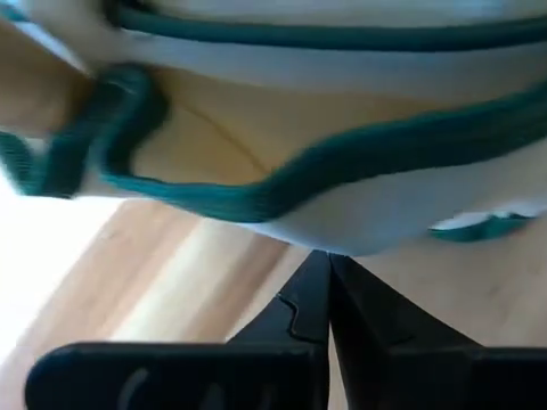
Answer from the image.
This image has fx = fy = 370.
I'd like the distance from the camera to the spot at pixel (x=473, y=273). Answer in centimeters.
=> Approximately 13.5 cm
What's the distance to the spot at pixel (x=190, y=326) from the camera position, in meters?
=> Approximately 0.159 m
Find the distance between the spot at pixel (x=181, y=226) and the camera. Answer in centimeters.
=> Approximately 17.8 cm
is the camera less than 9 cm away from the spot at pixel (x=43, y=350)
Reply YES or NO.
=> NO
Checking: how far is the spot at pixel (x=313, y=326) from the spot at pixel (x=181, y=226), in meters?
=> Approximately 0.126 m
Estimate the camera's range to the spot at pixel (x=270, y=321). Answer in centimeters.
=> Approximately 6.5 cm
